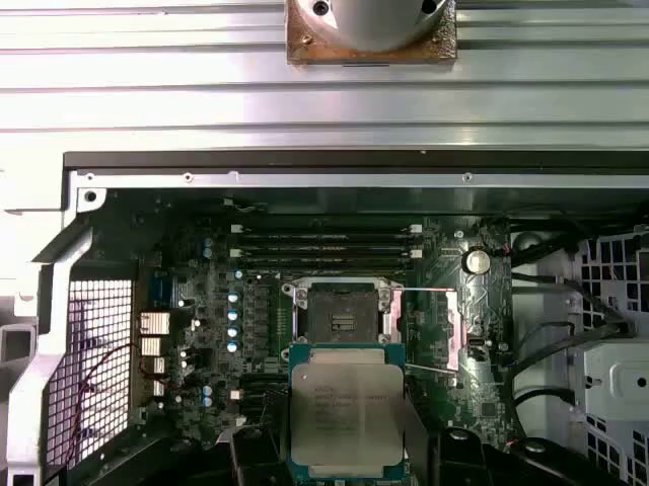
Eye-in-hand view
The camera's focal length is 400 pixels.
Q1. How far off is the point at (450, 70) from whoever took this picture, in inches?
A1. 14.6 in

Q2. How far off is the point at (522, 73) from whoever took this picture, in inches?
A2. 14.5 in

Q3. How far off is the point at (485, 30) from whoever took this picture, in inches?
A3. 14.6 in

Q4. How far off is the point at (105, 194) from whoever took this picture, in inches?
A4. 8.0 in

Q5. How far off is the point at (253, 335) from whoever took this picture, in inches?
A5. 13.3 in

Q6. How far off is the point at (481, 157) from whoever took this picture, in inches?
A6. 7.7 in

